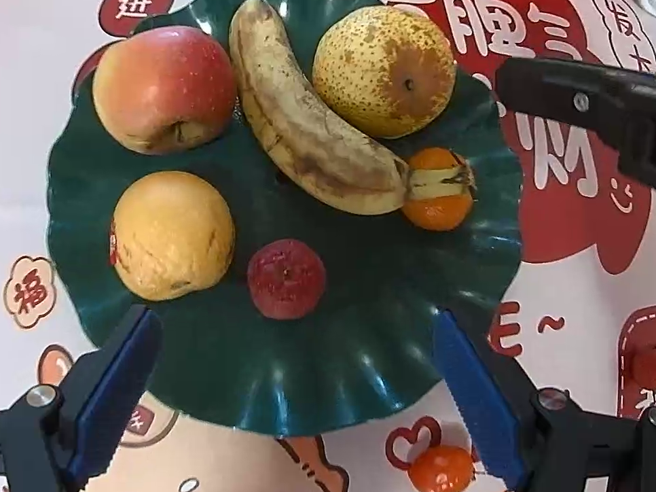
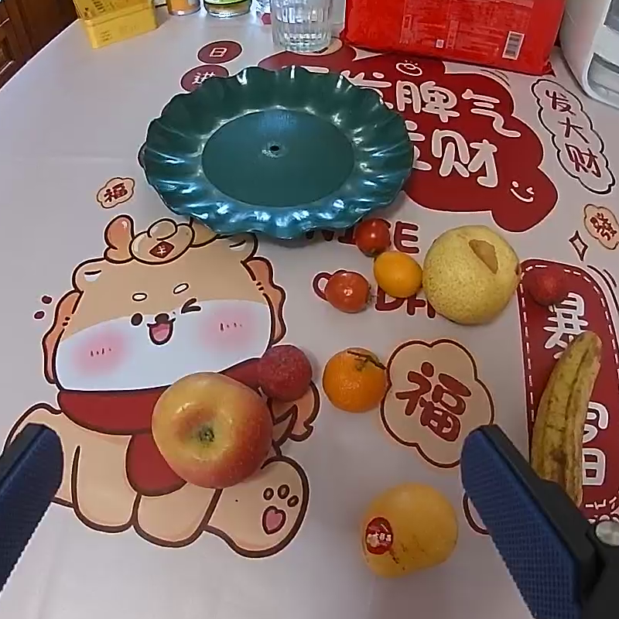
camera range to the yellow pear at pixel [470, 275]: 28.1 cm
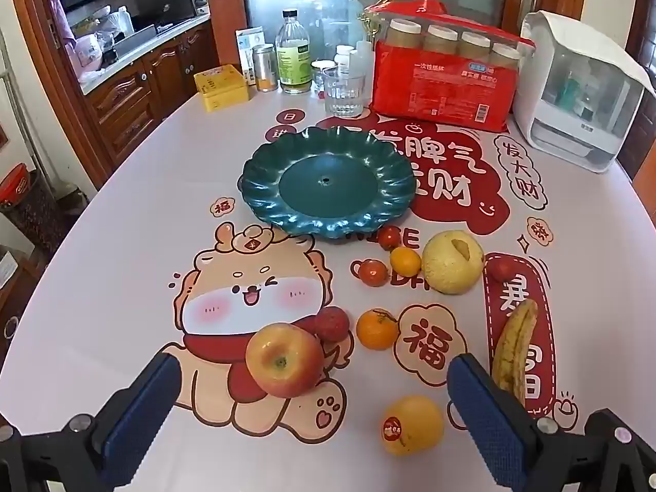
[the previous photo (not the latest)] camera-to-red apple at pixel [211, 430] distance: 24.4 cm
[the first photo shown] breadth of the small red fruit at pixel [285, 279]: 3.3 cm
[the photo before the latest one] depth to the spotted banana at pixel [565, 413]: 24.7 cm
